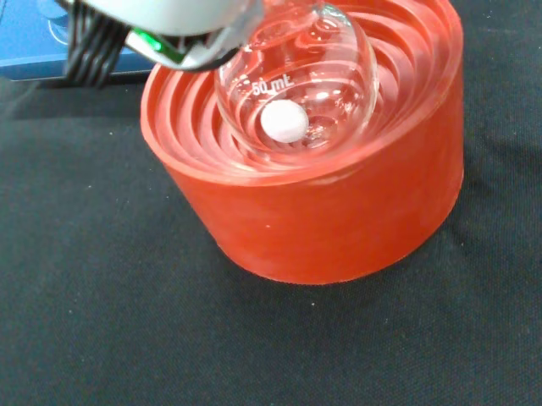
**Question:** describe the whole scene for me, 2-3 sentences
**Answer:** A clear round-bottomed flask marked 50 ml sits in a red ribbed holder on a dark cloth surface, with a small white object showing at the flask. Part of a white device with black wires and a green light hangs into view at the top. A blue object is partly visible in the top left corner.

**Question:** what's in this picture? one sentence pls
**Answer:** A clear 50 ml round flask resting in a red ribbed stand on a black cloth, with part of a white device and some black wires above it.

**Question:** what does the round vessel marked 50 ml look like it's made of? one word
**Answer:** Glass

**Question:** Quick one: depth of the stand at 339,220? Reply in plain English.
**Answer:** Depth: 13.6 cm.

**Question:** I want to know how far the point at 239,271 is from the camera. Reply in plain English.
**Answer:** Depth: 17.1 cm.

